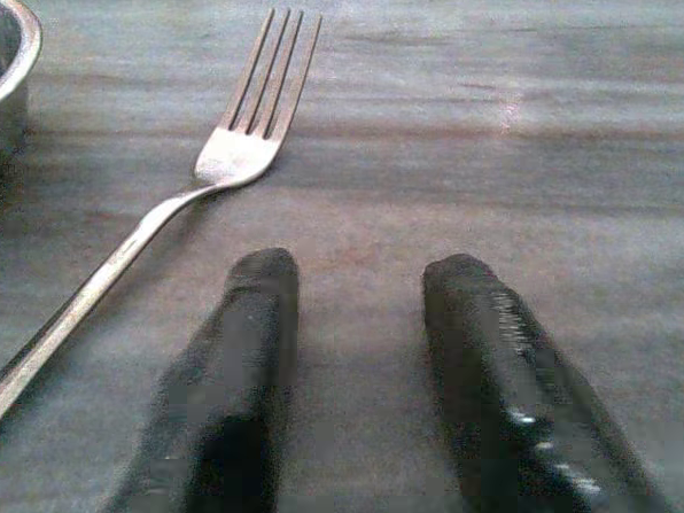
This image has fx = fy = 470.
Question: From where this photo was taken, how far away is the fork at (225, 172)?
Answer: 12.6 centimetres

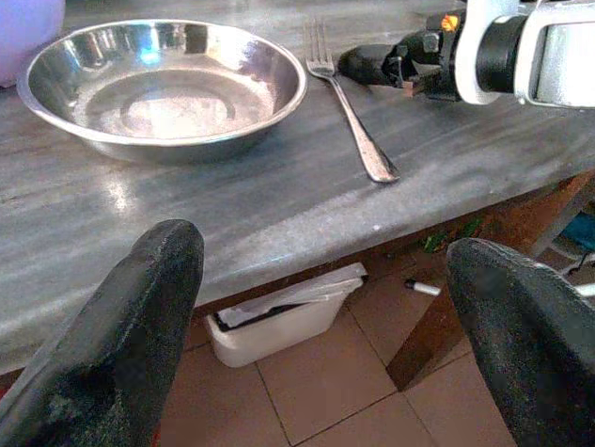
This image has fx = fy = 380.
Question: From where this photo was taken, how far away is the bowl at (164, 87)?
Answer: 26.2 centimetres

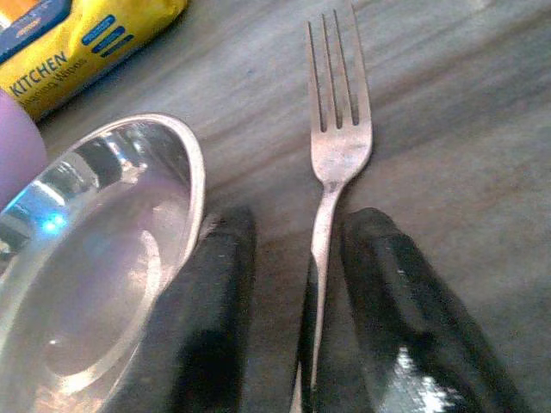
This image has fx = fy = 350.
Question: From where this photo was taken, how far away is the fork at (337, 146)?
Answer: 11.7 centimetres

